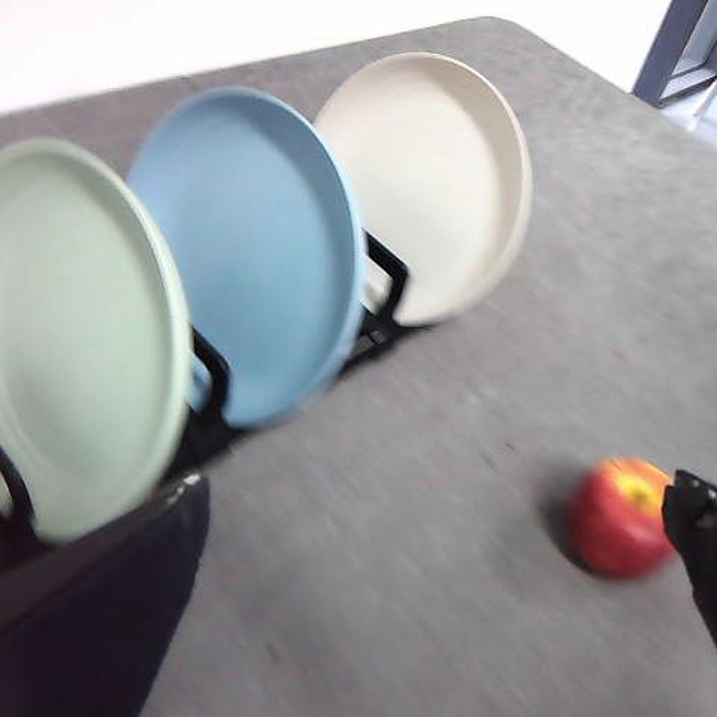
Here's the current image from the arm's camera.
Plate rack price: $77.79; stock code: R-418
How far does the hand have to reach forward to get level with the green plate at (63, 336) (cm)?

25.1 cm

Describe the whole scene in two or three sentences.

Three round plates, pale green, blue and cream, stand upright in a black rack on a grey tabletop. A red and yellow apple sits apart from them on the right, and dark gripper parts show at the left and right edges. The view is slightly blurred, with a bright white area behind the table.

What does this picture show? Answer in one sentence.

It shows a grey table with three coloured plates standing in a black rack and an apple near a robot gripper.

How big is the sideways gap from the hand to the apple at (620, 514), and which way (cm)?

right: 11.0 cm

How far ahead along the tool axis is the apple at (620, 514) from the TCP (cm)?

24.2 cm

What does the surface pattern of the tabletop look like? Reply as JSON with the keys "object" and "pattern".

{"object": "tabletop", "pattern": "mottled grey"}

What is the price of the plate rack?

The plate rack costs $77.79.

